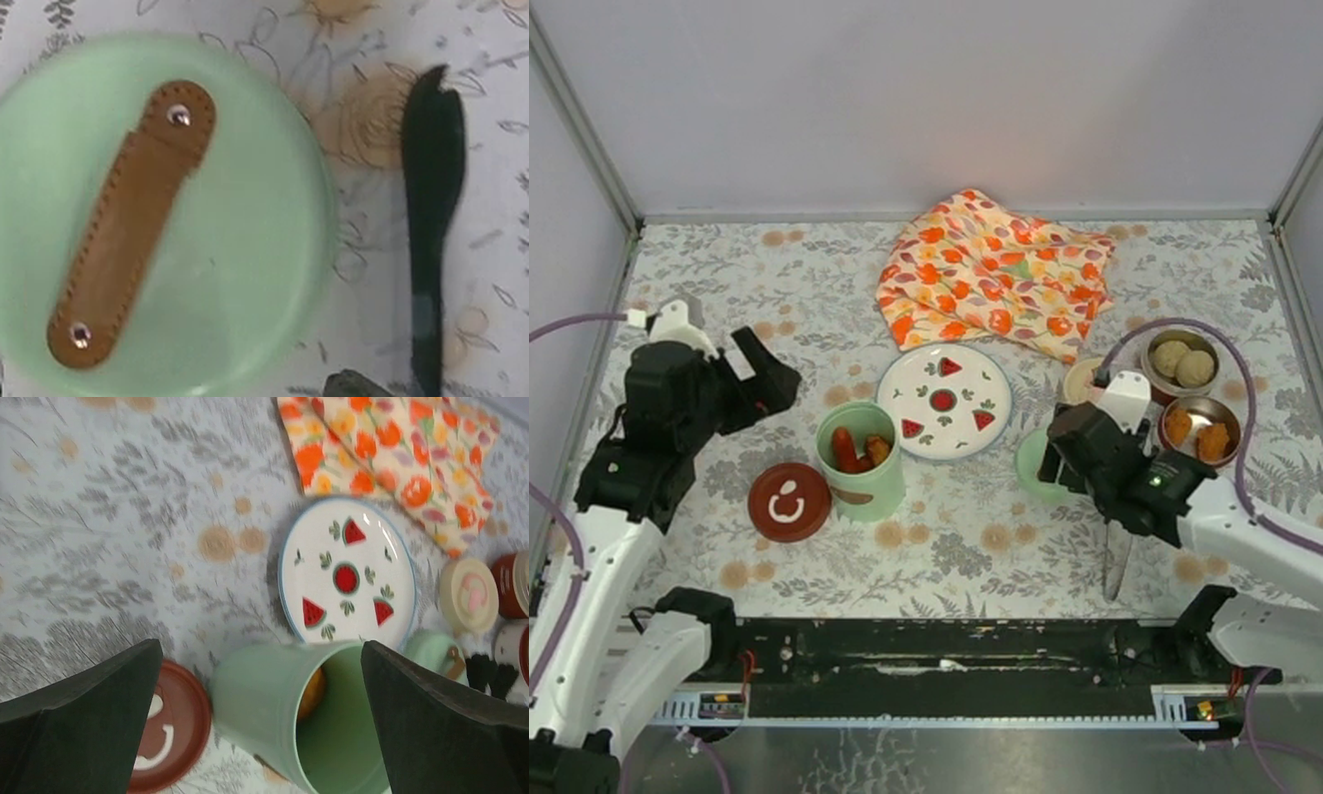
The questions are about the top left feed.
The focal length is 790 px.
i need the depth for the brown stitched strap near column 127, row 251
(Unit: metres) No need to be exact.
0.20m.
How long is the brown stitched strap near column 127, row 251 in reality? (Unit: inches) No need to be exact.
3in.
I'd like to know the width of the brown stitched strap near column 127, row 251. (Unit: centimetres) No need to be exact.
2cm.
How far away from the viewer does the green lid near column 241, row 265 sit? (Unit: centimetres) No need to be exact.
21cm.
